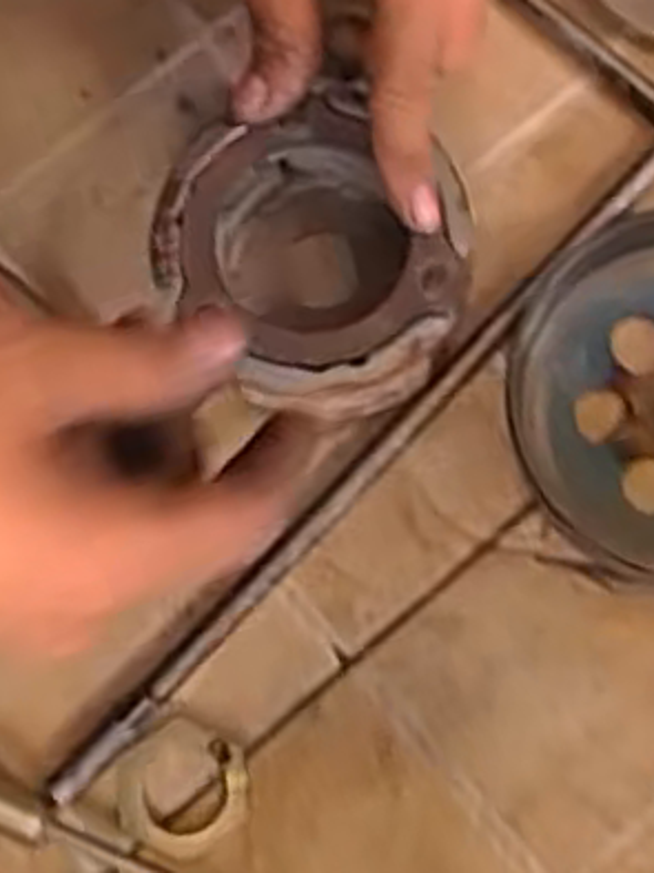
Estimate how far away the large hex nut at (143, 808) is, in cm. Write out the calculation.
Endpoints: (182, 716), (182, 861)
Physical size: about 4.6 cm
Size in the image = 861 - 716 = 145 px
Focal length: about 1410 px
Distance = focal length * physical size / size in the image = 1410 * 4.6 / 145 = 44.7 cm
